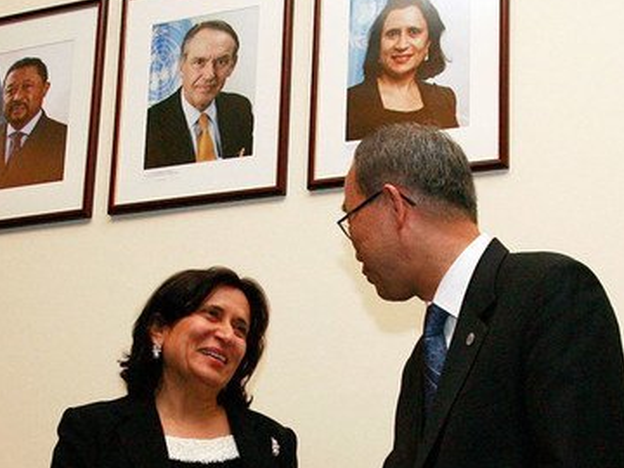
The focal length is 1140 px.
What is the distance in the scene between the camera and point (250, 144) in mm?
3731

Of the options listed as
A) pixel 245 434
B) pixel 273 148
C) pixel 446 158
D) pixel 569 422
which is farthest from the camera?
pixel 273 148

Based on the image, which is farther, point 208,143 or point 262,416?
point 208,143

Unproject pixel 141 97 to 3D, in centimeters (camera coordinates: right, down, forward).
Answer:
(-59, -47, 397)

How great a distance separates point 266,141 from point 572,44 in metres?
1.00

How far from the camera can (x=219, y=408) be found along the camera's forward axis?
3204mm

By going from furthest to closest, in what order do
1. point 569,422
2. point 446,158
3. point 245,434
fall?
1. point 245,434
2. point 446,158
3. point 569,422

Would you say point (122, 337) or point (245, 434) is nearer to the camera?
point (245, 434)

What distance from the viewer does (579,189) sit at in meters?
3.30

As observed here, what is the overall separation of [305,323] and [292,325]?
0.05 metres

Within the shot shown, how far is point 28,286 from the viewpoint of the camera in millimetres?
3969

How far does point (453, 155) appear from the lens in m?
2.39

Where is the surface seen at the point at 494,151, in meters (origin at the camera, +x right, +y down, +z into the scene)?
(0.54, -0.24, 3.40)

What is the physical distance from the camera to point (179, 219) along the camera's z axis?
3806 millimetres

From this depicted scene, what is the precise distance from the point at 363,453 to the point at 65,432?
0.91 meters

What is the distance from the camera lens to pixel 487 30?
3.53m

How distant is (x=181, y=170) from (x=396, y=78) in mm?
783

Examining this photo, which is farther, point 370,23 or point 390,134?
point 370,23

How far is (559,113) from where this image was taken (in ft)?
11.1

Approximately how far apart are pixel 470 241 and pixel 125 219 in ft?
5.96

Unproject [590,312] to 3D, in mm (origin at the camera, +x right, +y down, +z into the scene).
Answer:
(481, 137, 1972)

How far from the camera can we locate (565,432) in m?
1.86

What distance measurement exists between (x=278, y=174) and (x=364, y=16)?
586 millimetres
